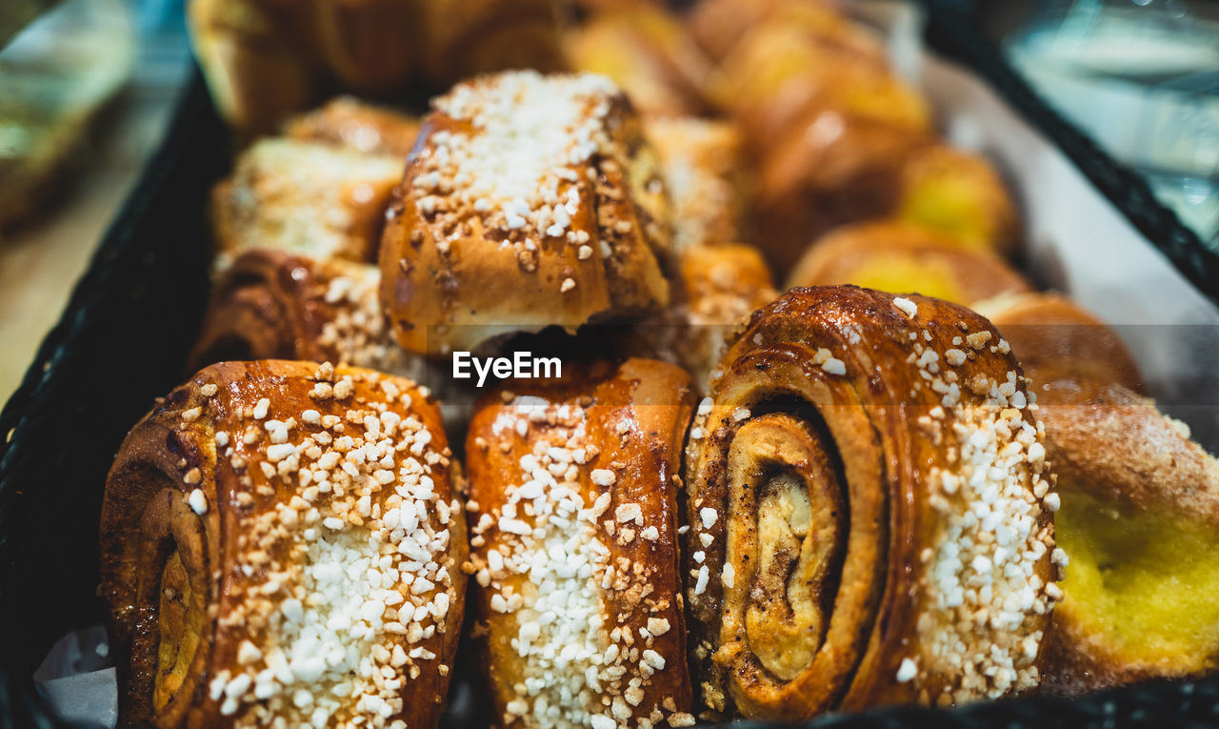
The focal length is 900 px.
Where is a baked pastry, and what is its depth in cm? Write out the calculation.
Pixel: (866, 510)
Edges: (854, 707), (876, 293)
Span in pixels = sqrt((876 - 854)^2 + (707 - 293)^2) = 415 px
Actual span ≈ 8.0 cm
Distance = focal length * actual span / span in pixels = 900 * 8.0 / 415 = 17.3 cm
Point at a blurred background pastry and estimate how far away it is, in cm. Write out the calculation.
Pixel: (905, 262)
Edges: (805, 253), (1027, 282)
Span in pixels = sqrt((1027 - 805)^2 + (282 - 253)^2) = 224 px
Actual span ≈ 7.4 cm
Distance = focal length * actual span / span in pixels = 900 * 7.4 / 224 = 29.7 cm
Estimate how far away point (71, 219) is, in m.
0.297
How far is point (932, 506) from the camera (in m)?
0.163
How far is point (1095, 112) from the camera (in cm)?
34.4
